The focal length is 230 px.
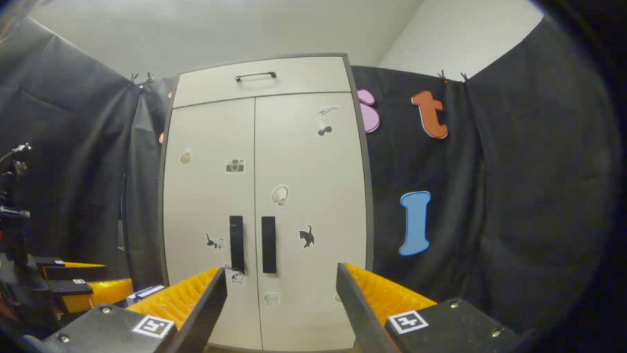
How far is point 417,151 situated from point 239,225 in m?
0.848

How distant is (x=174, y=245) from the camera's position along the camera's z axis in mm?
465

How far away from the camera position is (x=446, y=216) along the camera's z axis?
910 millimetres

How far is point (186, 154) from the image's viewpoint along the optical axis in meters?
0.508

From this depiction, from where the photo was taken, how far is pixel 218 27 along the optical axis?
1606mm

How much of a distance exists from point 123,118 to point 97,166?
0.303m

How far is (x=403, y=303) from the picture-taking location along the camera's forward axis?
0.093m

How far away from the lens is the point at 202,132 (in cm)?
52.3

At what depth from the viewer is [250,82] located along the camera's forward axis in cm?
56.3

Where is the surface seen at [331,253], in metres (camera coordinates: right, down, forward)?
(0.047, 0.201, 0.486)

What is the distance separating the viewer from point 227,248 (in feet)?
1.558

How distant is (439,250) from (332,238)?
0.726 metres

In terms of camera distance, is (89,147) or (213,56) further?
(213,56)

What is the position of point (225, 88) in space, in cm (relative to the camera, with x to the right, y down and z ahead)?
(-24.1, -28.7, 55.3)

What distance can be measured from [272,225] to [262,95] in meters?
0.383

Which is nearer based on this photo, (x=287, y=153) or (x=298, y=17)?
(x=287, y=153)

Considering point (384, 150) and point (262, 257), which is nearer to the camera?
point (262, 257)

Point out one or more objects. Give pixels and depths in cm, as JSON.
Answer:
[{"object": "cabinet", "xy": [312, 233], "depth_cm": 49.3}]
